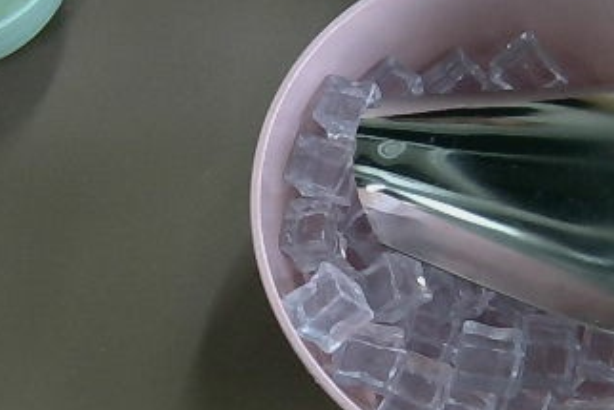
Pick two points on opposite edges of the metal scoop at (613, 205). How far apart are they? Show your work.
True size ~ 8.2 cm
Endpoints: (613, 92), (613, 328)
Size in pixels = 328 - 92 = 236 px
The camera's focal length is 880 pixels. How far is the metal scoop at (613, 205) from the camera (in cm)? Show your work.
Depth = focal length * true size / size in pixels = 880 * 8.2 / 236 = 30.6 cm
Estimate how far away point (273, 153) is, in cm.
32.3
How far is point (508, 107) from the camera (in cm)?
31.7
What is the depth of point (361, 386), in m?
0.339
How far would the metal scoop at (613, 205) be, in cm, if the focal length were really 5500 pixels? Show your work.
Depth = focal length * true size / size in pixels = 5500 * 8.2 / 236 = 191.1 cm
